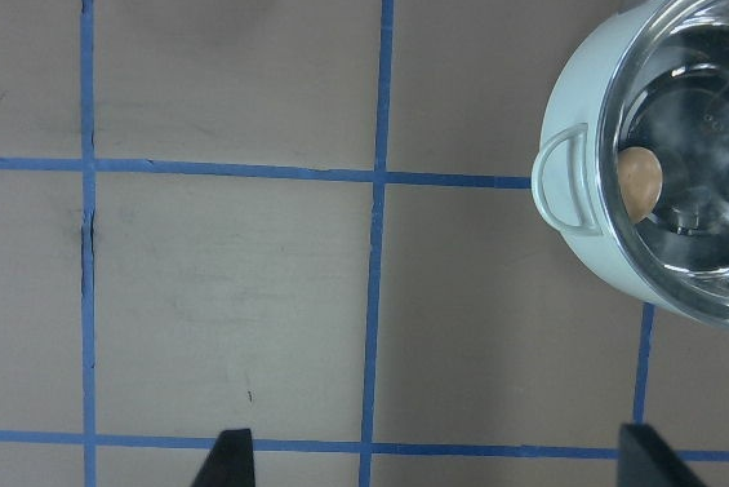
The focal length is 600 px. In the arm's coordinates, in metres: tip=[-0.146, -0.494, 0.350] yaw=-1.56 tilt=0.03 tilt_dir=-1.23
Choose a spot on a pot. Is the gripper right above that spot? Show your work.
Pot: at (683, 80)
Going straight down, the gripper lands at: (389, 253)
Error right in the image ≈ 0.228 m
Error up in the image ≈ 0.136 m
Image right, in the arm's axes = (cos(yaw), sin(yaw)) = (cos(-1.56), sin(-1.56)) = (0.011, -1.000)
Image up, in the arm's axes = (-sin(yaw), cos(yaw)) = (1.000, 0.011)
Move = error right × image right + error up × image up = 0.228 × (0.011, -1.000) + 0.136 × (1.000, 0.011) = (0.139, -0.227) m
Goal = tip + move = (-0.146, -0.494) + (0.139, -0.227) = (-0.007, -0.721) m
Distance to move = √(0.139² + (-0.227)²) = 0.266 m
Lined up (within 0.02 m)? 0.266 ≥ 0.02, so no
